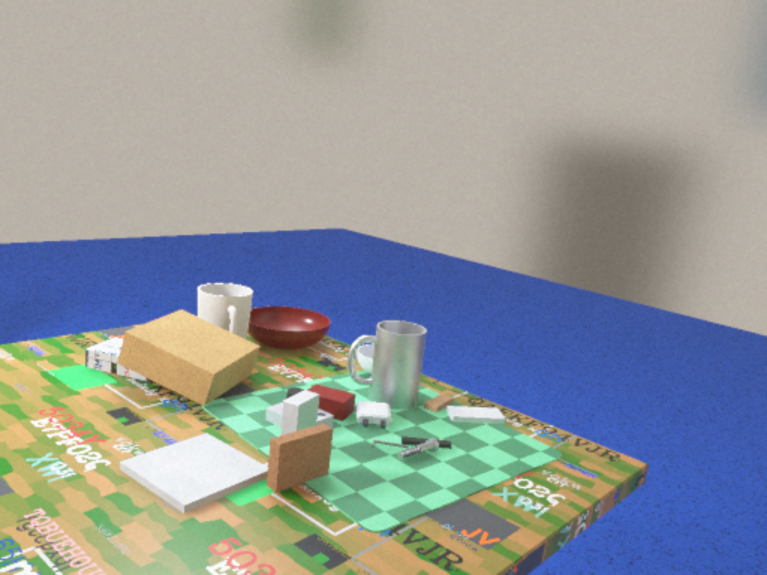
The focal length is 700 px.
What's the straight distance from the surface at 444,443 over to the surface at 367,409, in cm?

11.1

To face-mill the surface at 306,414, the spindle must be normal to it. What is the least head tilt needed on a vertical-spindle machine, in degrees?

90

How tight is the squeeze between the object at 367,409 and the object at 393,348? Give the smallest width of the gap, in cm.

1.5

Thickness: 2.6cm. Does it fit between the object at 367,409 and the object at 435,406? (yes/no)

yes

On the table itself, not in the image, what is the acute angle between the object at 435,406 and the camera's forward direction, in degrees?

31

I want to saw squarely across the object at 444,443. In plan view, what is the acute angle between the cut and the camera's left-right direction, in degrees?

87

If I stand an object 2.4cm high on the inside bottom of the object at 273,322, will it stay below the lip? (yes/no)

yes

